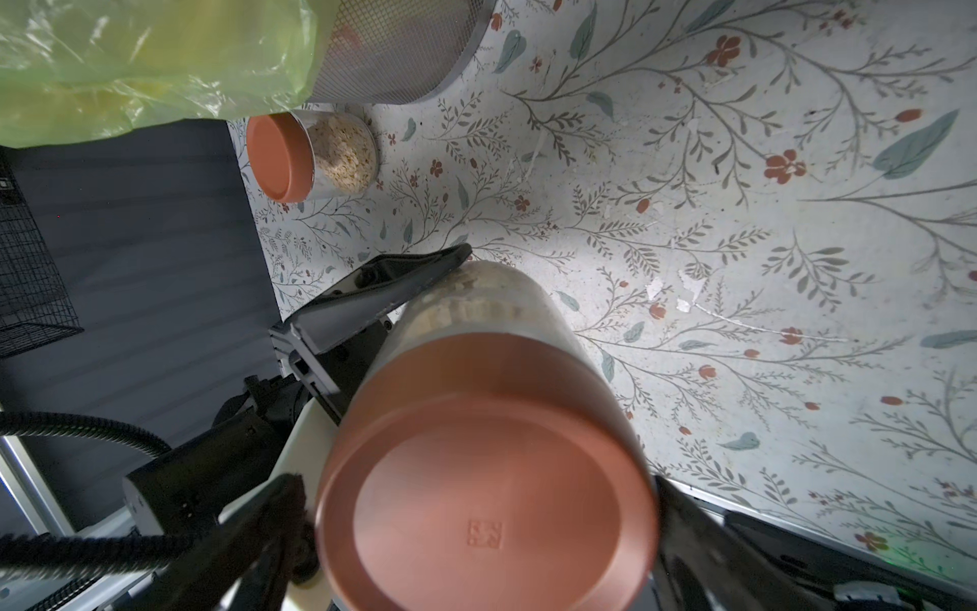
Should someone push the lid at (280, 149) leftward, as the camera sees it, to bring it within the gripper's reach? No
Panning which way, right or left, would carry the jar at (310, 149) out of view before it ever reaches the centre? Right
